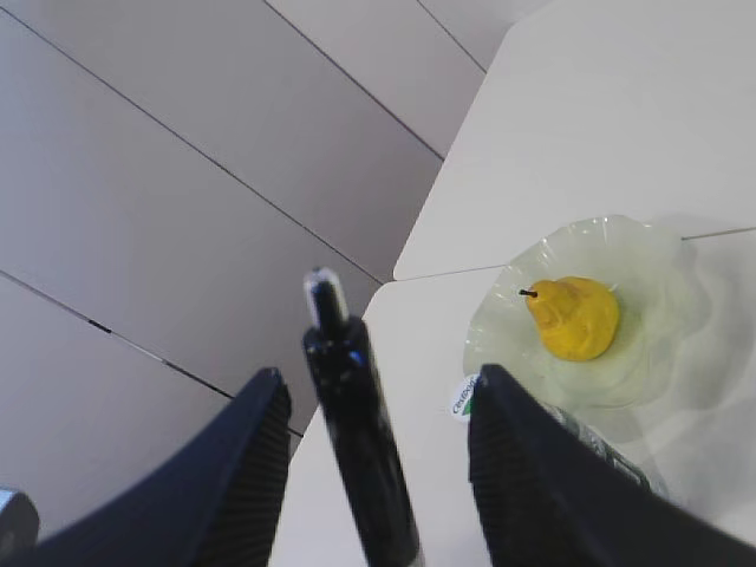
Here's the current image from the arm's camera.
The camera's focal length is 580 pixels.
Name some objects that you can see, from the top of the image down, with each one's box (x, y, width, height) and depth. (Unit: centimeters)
1. translucent green bowl: [463, 216, 240, 195]; 50.0 cm
2. yellow pear: [520, 276, 100, 85]; 48.7 cm

